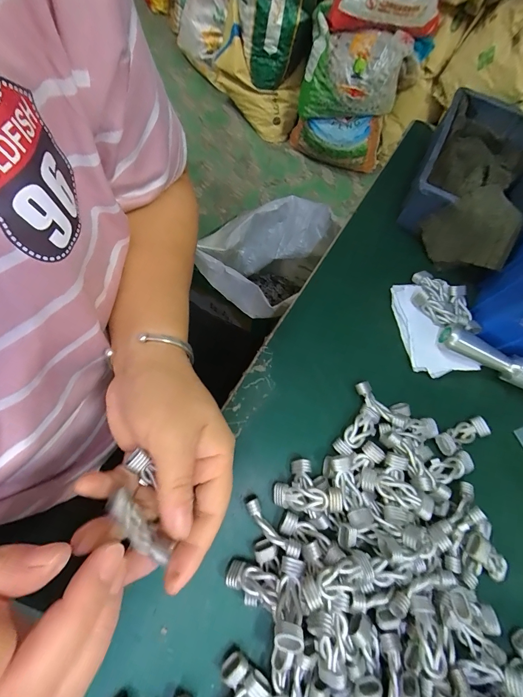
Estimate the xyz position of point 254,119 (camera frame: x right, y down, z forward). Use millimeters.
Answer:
(-34, -1035, 1467)

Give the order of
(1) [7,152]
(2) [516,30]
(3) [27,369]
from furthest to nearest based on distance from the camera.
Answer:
(2) [516,30] > (3) [27,369] > (1) [7,152]

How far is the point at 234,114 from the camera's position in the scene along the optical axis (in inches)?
62.09

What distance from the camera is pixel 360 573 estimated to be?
0.195 meters

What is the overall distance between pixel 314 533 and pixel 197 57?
2.182m

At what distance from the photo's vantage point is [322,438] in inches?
9.67

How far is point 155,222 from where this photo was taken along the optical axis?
250 millimetres

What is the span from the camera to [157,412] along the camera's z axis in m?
0.177

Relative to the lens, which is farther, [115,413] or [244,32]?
[244,32]

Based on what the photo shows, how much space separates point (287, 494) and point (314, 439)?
1.76 inches

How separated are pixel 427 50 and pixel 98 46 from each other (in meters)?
1.378

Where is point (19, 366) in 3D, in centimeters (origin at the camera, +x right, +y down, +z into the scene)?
(-14.0, 1.0, 18.8)

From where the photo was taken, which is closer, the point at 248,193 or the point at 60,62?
the point at 60,62

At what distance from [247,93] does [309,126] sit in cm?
33.1

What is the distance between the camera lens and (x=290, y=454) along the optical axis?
0.782ft

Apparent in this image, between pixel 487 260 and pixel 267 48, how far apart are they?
163.4 cm

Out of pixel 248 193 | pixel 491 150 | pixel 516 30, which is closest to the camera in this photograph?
pixel 491 150

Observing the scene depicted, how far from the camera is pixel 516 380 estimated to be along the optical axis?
0.259 metres

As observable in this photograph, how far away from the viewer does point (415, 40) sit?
3.538 ft

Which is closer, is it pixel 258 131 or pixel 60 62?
pixel 60 62

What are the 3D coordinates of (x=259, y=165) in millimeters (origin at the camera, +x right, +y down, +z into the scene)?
(-8, -782, 1392)

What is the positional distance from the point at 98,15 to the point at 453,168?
10.62 inches

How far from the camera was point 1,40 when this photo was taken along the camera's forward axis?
0.399 feet
